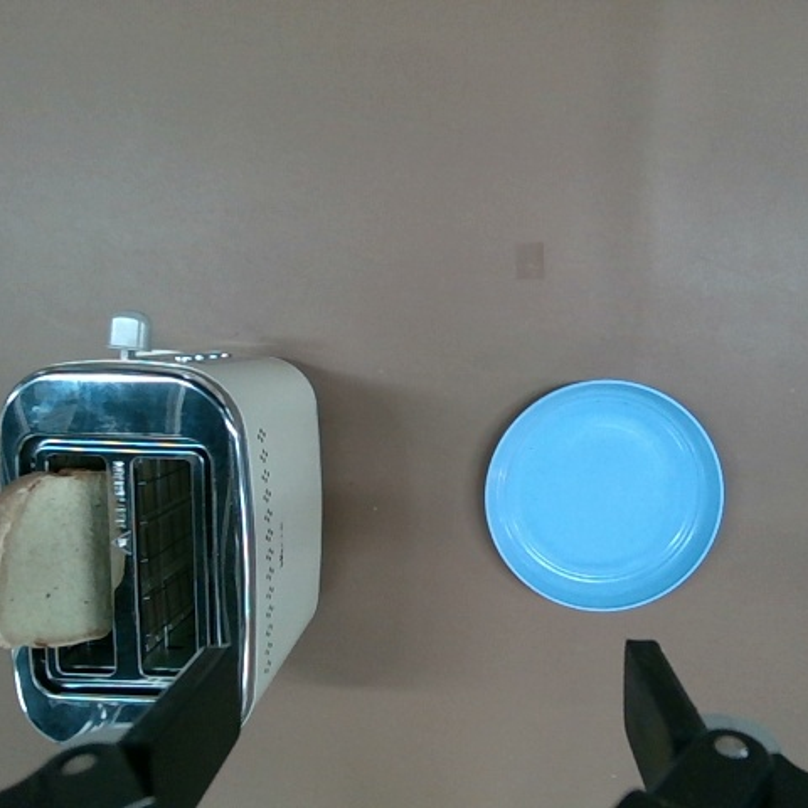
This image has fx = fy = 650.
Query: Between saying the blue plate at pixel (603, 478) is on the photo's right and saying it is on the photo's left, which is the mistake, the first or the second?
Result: the second
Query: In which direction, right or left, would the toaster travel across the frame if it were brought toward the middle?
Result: right
